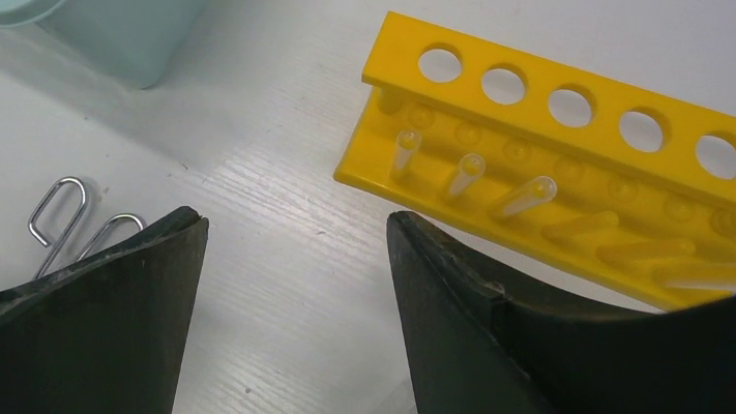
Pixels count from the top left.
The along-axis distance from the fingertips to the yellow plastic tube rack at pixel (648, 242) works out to 3.8 centimetres.
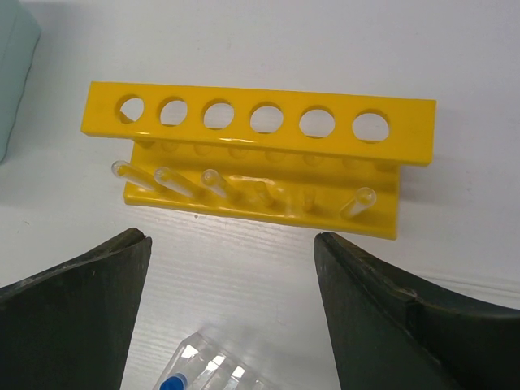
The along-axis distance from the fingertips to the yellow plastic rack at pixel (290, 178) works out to 11.5 centimetres.
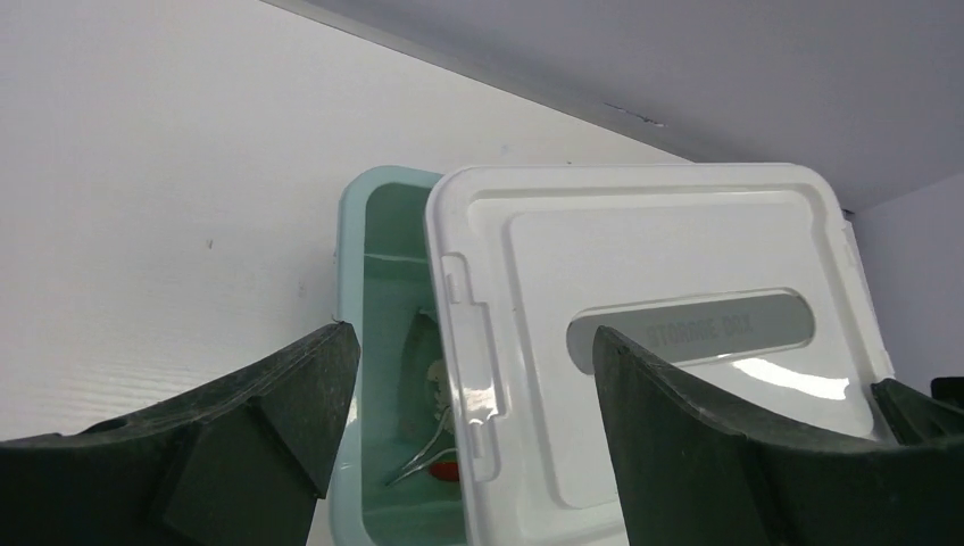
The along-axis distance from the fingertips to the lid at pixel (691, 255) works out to 10.4 centimetres.
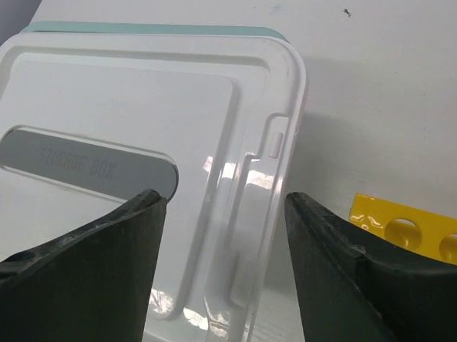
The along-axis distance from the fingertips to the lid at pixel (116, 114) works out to 10.1 centimetres.
